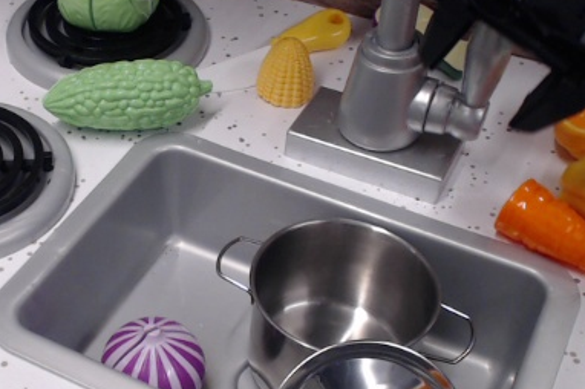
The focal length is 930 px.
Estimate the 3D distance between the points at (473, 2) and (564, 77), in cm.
5.2
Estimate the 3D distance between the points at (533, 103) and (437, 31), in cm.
6.1
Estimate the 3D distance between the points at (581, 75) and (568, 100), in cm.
1.2
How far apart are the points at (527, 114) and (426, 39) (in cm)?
6.0
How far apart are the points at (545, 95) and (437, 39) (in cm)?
5.7
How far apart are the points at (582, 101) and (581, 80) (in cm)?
1.0
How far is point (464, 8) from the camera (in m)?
0.404
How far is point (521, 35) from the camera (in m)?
0.411
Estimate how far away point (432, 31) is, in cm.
42.5
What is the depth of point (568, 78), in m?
0.408
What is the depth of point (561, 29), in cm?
38.8
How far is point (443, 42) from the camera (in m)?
0.427
